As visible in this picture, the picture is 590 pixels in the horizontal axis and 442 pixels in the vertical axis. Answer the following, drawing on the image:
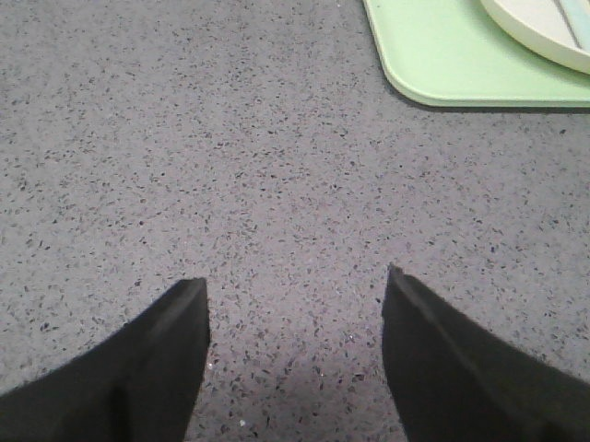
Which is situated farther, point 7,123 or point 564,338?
point 7,123

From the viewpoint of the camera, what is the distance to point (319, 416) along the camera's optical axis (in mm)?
187

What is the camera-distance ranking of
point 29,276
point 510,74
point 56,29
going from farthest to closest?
1. point 510,74
2. point 56,29
3. point 29,276

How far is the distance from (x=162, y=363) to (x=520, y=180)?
0.251 m

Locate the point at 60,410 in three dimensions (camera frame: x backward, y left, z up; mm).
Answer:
(-62, 32, -29)

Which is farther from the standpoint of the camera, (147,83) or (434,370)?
(147,83)

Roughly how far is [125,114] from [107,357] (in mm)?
220

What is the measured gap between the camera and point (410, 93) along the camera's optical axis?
295 mm

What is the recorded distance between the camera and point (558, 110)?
315mm

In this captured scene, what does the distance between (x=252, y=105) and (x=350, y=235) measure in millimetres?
108

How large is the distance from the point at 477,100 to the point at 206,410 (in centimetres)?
24.2

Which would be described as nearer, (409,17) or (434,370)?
(434,370)

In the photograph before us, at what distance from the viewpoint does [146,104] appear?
0.909ft

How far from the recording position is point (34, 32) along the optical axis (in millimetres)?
305

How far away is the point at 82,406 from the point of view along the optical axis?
0.207ft

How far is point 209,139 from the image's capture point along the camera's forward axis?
0.266 meters

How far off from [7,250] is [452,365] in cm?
21.1

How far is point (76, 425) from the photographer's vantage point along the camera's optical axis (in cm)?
6.1

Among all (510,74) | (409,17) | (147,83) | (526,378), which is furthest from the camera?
(409,17)

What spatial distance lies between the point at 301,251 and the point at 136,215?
8.6cm

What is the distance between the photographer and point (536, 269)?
23.9 centimetres

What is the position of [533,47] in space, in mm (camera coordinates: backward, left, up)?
(-329, -172, 111)

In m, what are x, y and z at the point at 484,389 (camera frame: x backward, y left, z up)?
(-0.071, -0.029, -0.029)
